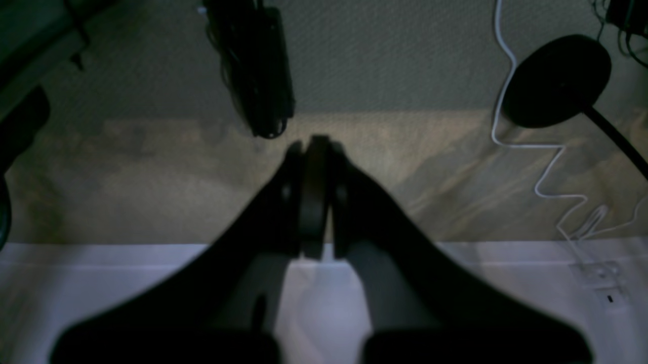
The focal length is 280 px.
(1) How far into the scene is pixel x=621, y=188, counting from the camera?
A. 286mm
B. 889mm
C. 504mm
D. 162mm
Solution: B.
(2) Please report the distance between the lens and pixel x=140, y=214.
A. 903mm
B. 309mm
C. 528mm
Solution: A.
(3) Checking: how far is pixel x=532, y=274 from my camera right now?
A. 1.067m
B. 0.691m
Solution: A.
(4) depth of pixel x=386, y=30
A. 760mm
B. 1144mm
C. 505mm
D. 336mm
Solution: C.
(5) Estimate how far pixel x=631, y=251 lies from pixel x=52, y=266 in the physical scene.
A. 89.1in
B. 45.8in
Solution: A.
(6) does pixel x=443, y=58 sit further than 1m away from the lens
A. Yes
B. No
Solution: B.
